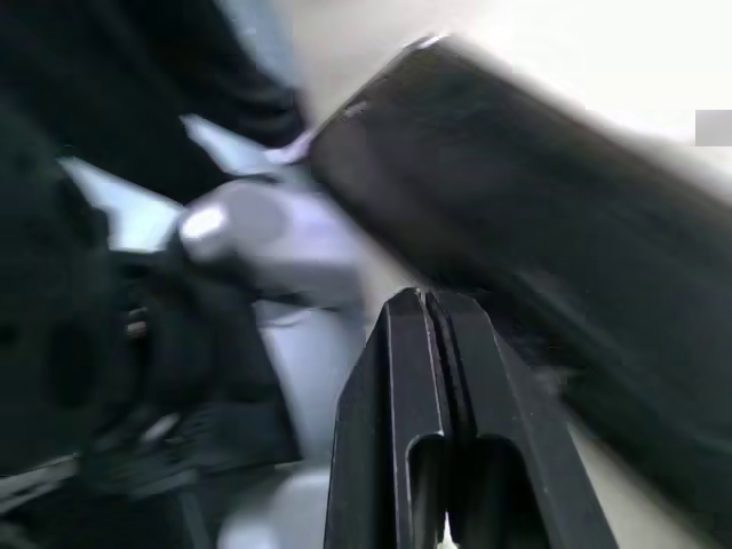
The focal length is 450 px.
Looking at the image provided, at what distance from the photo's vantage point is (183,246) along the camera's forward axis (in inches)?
13.61

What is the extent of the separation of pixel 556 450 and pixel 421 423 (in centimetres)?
1.8

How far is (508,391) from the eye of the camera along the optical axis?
63 millimetres

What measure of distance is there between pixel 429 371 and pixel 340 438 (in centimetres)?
1.6

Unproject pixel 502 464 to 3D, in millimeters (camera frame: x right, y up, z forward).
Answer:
(18, -25, 58)

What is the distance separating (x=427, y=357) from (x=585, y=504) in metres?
0.03

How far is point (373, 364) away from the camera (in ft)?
0.23

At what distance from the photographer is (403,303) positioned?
8.2 cm

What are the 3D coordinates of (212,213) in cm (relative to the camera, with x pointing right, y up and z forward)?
(-12.0, 5.0, 36.6)

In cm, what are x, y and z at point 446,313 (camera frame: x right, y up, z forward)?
(1.5, -0.7, 7.7)

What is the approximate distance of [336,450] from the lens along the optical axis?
61 mm

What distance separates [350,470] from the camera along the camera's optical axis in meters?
0.06

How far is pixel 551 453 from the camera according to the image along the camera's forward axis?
0.188 feet

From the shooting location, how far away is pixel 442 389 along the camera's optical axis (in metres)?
0.07

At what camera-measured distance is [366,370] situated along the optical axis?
2.77 inches
